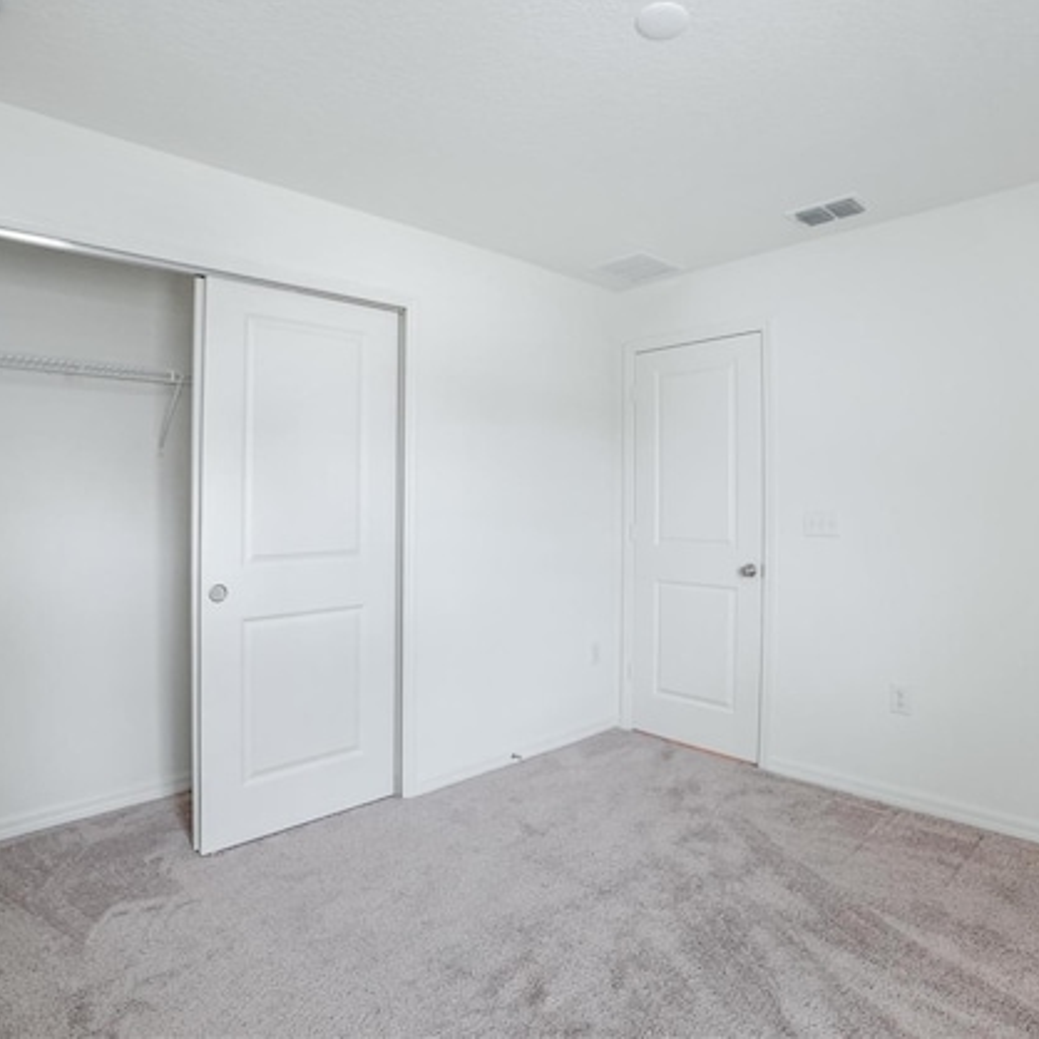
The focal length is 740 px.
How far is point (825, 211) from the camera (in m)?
2.987
